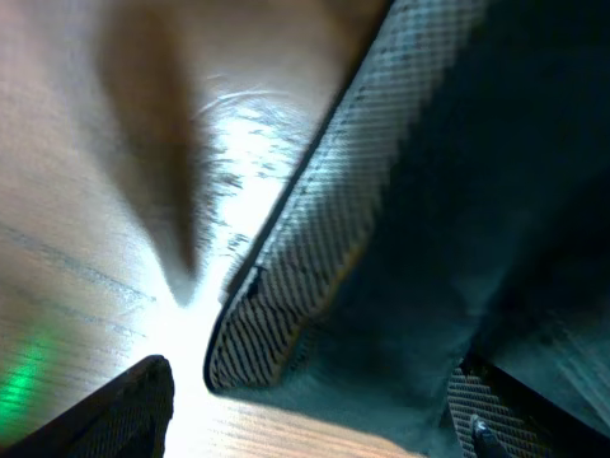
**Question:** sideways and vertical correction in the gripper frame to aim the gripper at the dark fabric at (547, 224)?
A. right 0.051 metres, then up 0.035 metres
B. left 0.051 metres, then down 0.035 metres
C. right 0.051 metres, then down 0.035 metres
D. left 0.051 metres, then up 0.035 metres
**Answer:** A

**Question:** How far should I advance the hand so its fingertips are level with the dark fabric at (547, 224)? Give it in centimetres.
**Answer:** 0.8 centimetres.

